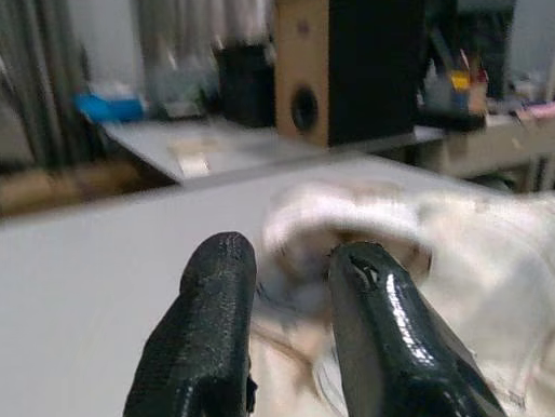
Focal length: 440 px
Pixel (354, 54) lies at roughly 34.7 inches from the camera.
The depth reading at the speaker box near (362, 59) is 35.2 inches.
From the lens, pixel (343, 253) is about 3.5 inches away.
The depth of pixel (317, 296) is 12.7 inches.
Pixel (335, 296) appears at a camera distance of 3.6 inches.
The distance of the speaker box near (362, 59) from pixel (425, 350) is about 35.5 inches.
